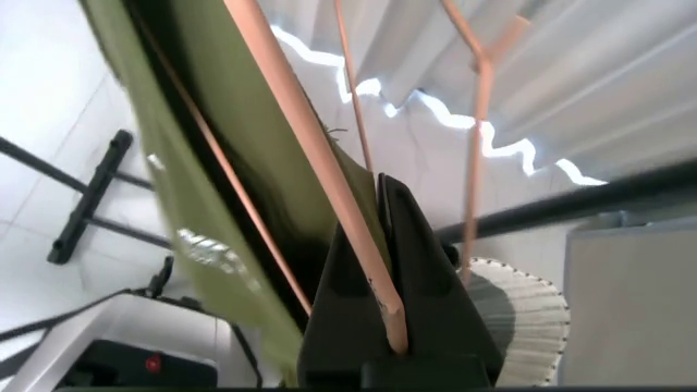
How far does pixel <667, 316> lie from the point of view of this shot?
994 millimetres.
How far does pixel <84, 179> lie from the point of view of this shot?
1002 millimetres.
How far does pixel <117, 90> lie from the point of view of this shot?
1076 millimetres.
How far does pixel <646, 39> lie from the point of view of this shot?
794 millimetres.
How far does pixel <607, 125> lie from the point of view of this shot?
1076 millimetres.
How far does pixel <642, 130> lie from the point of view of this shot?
1053 millimetres.
